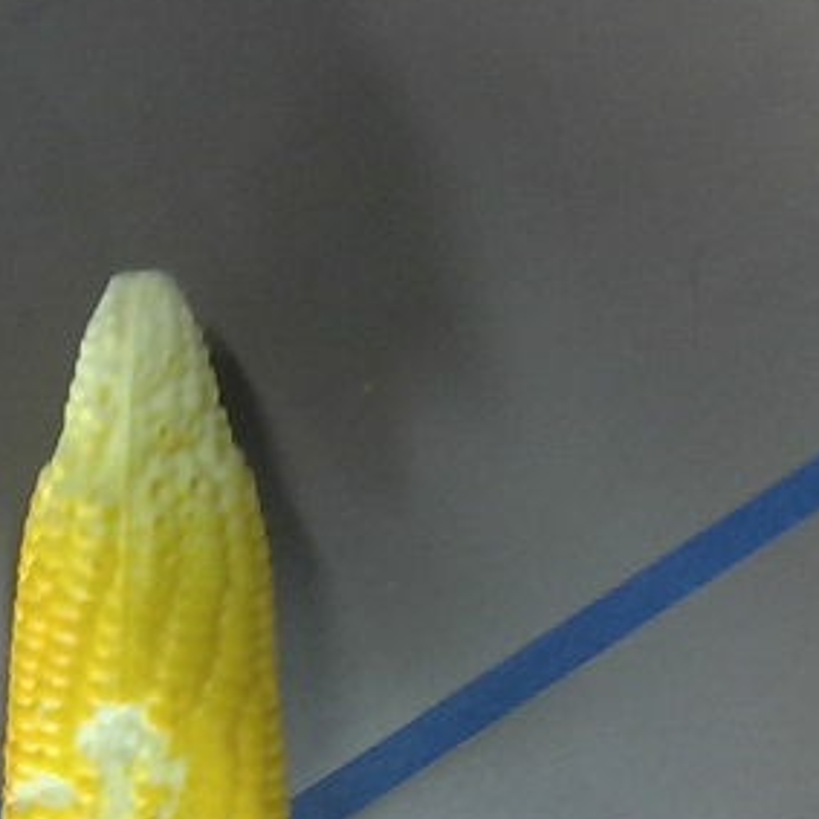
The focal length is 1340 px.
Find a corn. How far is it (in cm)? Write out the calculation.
Location: (146, 817)
Edges: (7, 739), (279, 739)
Size in the image = 279 − 7 = 272 px
Real size ≈ 4.6 cm
Depth = focal length × real size / size in the image = 1340 × 4.6 / 272 = 22.7 cm
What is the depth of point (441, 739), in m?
0.267
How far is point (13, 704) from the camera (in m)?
0.225
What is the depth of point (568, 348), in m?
0.253
